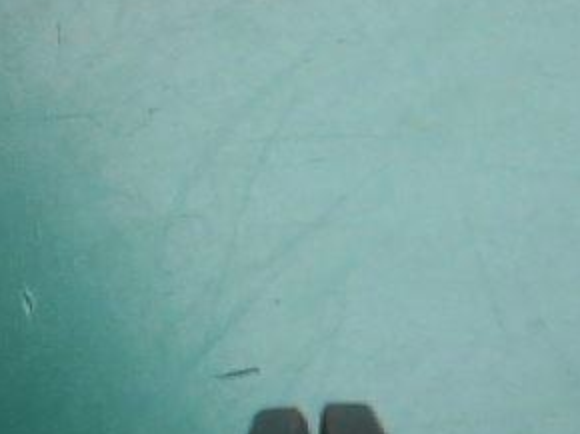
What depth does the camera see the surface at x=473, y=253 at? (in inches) 9.4 inches.
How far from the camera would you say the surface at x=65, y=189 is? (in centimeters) 24.1 centimeters.
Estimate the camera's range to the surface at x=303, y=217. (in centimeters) 24.0 centimeters.
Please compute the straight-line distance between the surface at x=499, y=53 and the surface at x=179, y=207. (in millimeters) 91 millimeters.
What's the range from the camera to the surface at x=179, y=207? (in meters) 0.240 meters.
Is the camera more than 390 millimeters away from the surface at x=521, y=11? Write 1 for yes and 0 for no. 0
